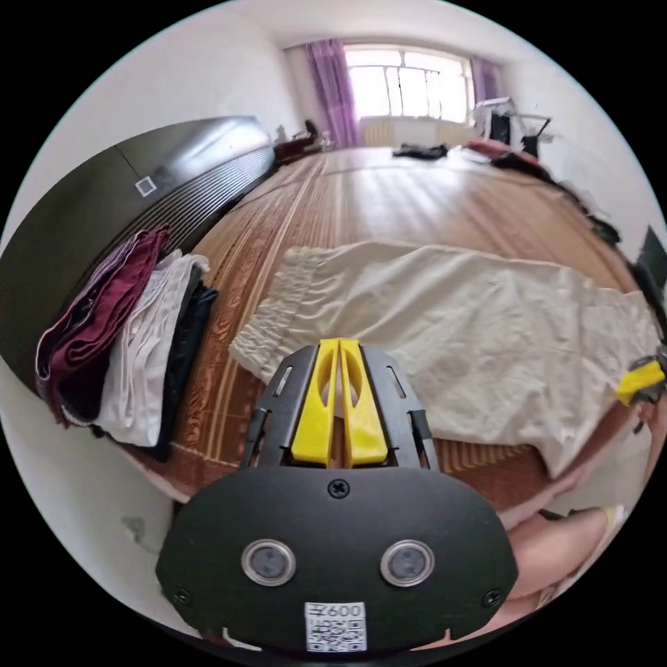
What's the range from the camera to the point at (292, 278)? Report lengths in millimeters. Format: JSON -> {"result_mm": 526}
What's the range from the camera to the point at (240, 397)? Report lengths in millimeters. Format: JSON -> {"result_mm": 454}
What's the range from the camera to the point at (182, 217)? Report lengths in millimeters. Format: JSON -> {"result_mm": 1171}
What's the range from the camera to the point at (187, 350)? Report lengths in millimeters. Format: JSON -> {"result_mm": 505}
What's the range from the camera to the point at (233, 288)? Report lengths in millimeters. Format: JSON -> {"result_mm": 704}
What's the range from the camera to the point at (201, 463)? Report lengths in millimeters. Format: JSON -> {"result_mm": 370}
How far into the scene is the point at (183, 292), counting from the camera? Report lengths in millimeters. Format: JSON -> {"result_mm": 481}
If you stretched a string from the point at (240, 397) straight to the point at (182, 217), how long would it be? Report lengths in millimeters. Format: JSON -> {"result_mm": 1787}
